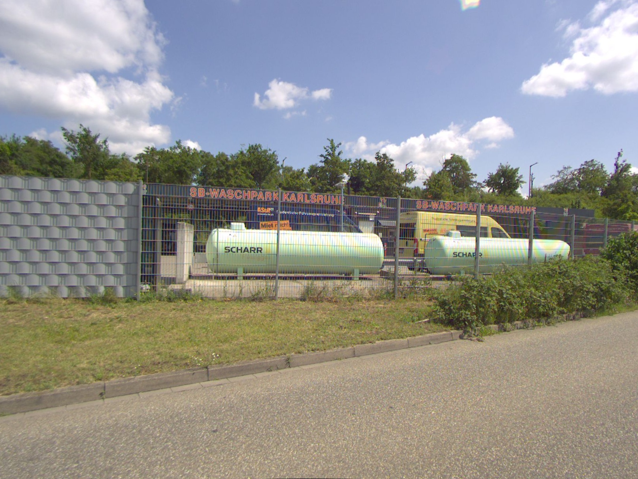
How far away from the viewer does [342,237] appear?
11.8 m

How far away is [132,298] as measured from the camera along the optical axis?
694 cm

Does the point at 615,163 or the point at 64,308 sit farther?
the point at 615,163

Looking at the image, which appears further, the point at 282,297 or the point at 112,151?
the point at 112,151

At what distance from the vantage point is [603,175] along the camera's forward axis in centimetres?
7774

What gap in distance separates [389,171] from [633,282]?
145 feet

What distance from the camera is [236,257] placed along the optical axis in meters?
11.0

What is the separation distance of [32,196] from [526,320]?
924 cm

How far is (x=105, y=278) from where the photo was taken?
697 centimetres

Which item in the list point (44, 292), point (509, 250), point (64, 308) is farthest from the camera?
point (509, 250)

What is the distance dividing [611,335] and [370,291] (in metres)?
4.17

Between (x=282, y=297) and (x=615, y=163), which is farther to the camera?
(x=615, y=163)

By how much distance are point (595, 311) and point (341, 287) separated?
19.2 feet

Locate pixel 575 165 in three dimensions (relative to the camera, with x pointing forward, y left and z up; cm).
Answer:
(7940, -5141, 1429)

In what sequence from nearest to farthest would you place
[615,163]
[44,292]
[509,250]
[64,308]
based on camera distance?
[64,308], [44,292], [509,250], [615,163]

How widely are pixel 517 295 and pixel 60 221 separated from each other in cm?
850

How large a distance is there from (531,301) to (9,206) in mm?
9726

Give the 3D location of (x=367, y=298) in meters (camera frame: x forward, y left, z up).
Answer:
(7.97, -0.98, -1.14)

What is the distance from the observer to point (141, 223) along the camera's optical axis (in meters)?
7.27

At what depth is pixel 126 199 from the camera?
703cm

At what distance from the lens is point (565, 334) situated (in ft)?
21.8

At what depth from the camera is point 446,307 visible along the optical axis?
6.89 m

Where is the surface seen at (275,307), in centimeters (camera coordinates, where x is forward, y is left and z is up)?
(691, 77, -115)
